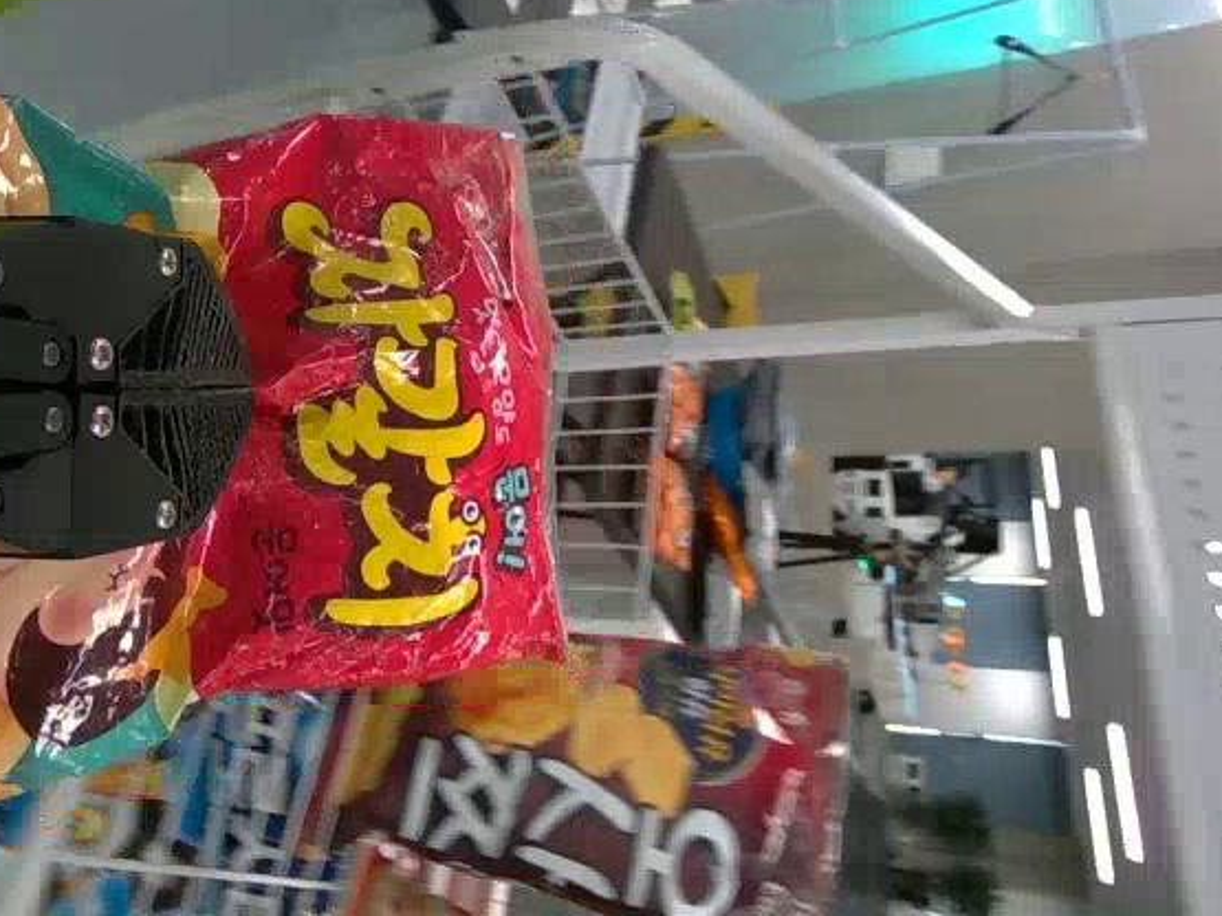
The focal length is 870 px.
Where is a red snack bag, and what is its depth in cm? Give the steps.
Location: (637, 778)
Opposite edges: (329, 762), (844, 786)
Apparent size = √((844 − 329)² + (786 − 762)²) = 516 px
Actual size ≈ 25.3 cm
Depth = focal length × actual size ÷ apparent size = 870 × 25.3 ÷ 516 = 42.7 cm
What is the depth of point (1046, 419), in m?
2.209
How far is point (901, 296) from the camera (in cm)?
198.1
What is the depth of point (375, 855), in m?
0.402
